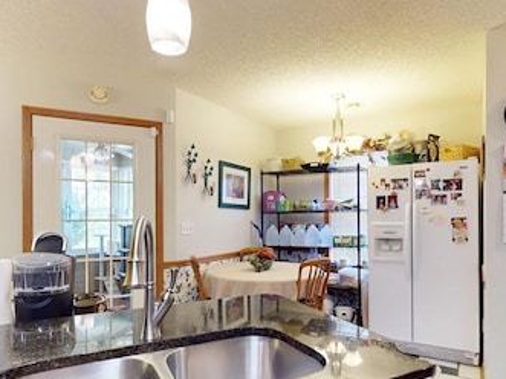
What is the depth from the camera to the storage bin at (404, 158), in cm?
348.6
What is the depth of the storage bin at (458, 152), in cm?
327.7
